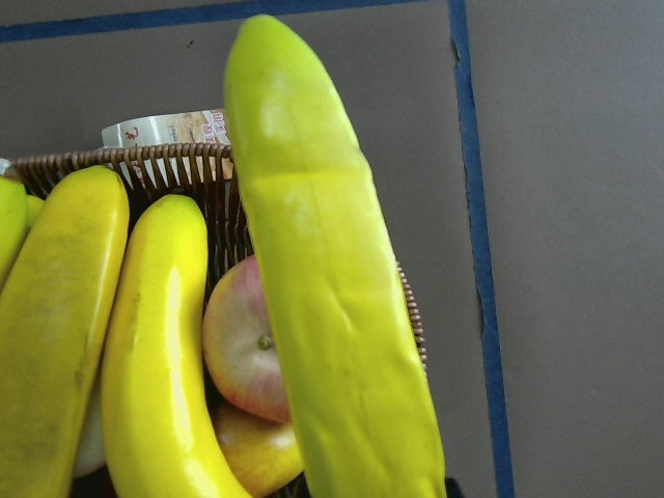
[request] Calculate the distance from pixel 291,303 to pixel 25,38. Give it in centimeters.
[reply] roughly 27.3cm
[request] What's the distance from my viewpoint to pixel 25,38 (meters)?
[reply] roughly 0.286m
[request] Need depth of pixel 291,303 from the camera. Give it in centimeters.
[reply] roughly 12.8cm
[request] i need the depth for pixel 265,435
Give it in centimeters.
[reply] roughly 21.2cm
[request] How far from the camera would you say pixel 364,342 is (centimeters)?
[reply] roughly 12.6cm
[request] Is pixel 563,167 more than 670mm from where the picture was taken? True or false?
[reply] false
